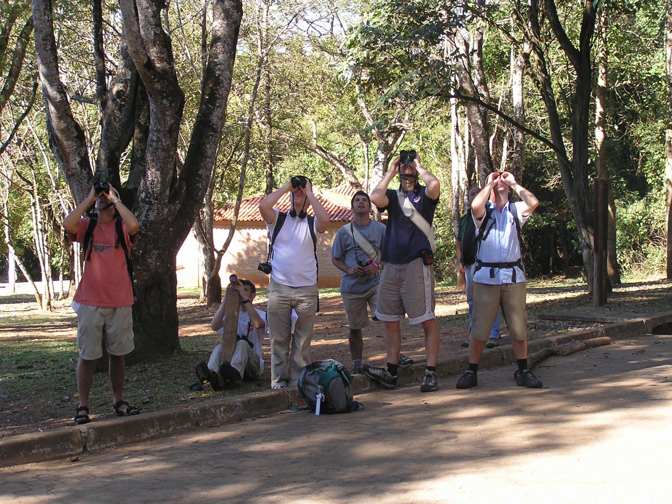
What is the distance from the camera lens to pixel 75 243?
81.9 feet

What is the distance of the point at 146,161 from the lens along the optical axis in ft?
27.0

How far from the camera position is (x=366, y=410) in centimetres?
642

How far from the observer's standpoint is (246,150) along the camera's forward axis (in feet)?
66.2

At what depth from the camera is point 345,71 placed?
52.9 ft

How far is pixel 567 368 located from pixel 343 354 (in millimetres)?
2986

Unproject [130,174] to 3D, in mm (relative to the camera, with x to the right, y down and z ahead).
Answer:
(-2571, -971, 8906)

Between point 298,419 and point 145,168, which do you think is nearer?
point 298,419

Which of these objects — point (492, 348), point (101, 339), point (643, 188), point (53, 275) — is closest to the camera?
point (101, 339)

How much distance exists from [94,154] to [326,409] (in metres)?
17.6

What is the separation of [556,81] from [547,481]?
18466 mm

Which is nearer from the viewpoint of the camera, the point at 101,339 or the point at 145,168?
the point at 101,339

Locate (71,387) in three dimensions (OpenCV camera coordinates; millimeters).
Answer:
(-2885, 1475, 7762)

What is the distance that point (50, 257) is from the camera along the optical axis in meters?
29.6

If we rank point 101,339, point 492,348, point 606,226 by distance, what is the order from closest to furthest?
1. point 101,339
2. point 492,348
3. point 606,226

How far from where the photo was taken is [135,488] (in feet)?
14.3

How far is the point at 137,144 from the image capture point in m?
8.98

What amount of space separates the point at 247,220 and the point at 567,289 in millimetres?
20847

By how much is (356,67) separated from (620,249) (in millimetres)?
19402

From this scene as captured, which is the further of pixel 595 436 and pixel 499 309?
pixel 499 309

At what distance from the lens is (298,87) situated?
22203mm

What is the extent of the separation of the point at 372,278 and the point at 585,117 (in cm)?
885

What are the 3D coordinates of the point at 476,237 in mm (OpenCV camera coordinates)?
(1545, -164, 7824)
